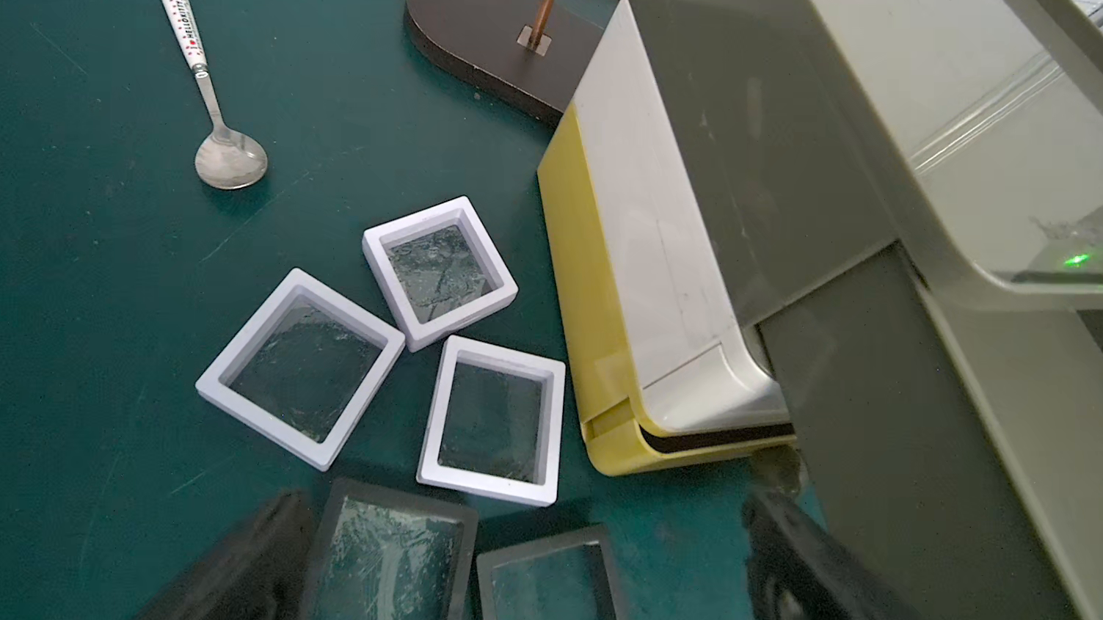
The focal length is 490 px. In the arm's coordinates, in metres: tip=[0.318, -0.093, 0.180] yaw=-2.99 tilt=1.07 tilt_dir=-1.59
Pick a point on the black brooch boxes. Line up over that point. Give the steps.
Black brooch boxes: pixel (384, 580)
Spot straight below the gripper: (422, 558)
Error right in the picture ≈ -0.016 m
Error up in the picture ≈ -0.008 m
Picture right, in the arm's axes = (cos(yaw), sin(yaw)) = (cos(-2.99), sin(-2.99)) = (-0.989, -0.151)
Picture up, in the arm's axes = (-sin(yaw), cos(yaw)) = (0.151, -0.989)
Move = error right * picture right + error up * picture up = -0.016 * (-0.989, -0.151) + (-0.008) * (0.151, -0.989) = (0.015, 0.010) m
New position = tip + move = (0.318, -0.093) + (0.015, 0.010) = (0.333, -0.083) m
Distance to move = sqrt(0.015^2 + 0.010^2) = 0.018 m
Already lined up (within 0.02 m)? 0.018 < 0.02, so yes
